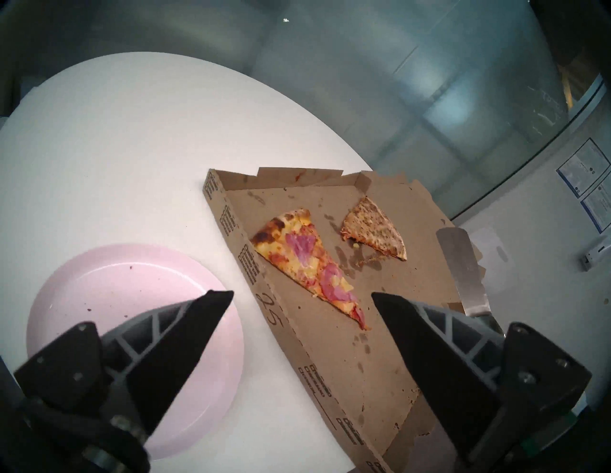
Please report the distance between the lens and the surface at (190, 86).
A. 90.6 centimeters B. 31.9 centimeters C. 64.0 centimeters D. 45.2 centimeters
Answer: D. 45.2 centimeters
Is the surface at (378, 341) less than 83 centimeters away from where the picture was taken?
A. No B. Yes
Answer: B. Yes
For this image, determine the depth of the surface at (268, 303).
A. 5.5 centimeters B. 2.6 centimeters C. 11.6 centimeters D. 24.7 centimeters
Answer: D. 24.7 centimeters
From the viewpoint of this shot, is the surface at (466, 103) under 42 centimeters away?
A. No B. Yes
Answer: A. No
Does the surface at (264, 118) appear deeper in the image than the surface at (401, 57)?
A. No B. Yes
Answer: A. No
